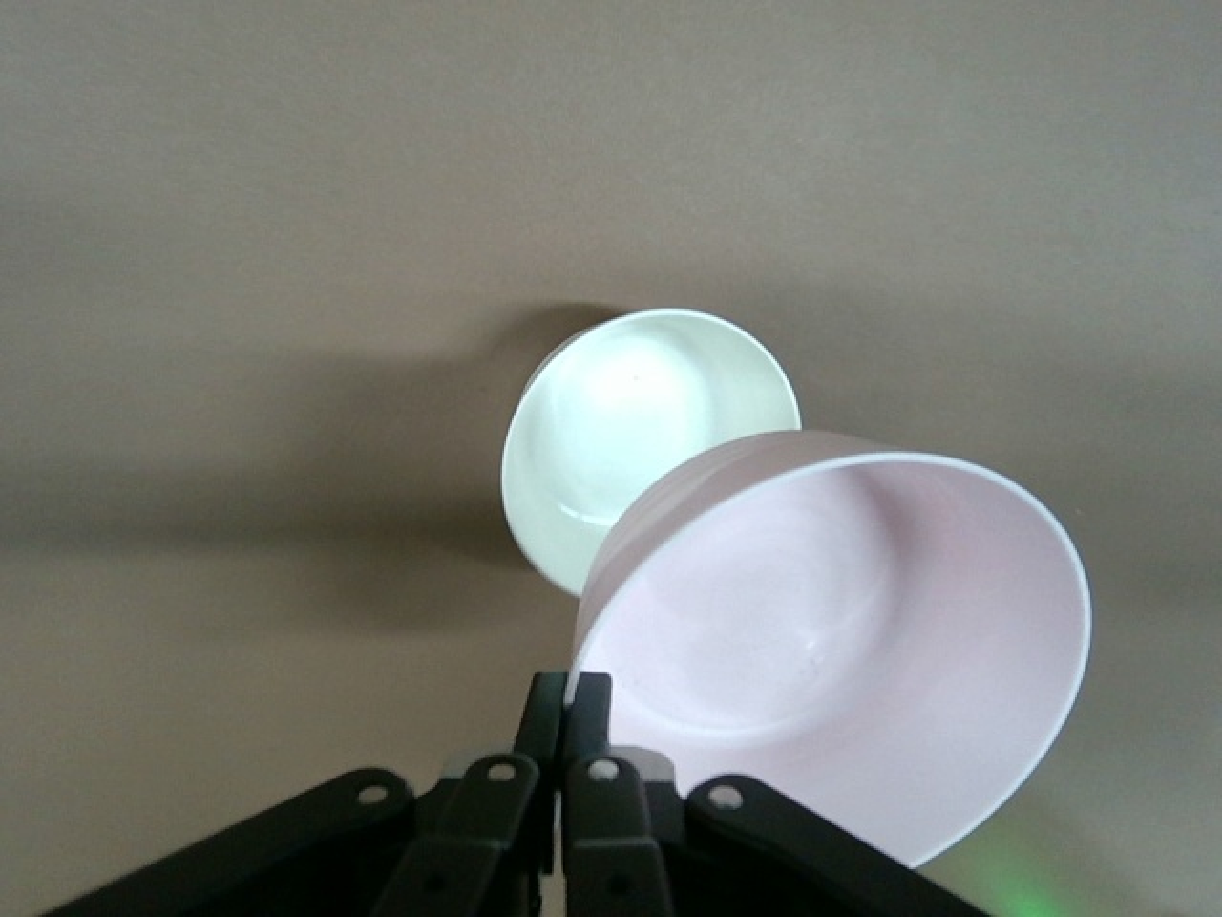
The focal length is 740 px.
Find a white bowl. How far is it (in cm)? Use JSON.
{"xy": [655, 386], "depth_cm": 29.5}
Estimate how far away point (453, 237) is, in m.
0.27
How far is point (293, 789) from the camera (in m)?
0.34
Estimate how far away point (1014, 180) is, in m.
0.32
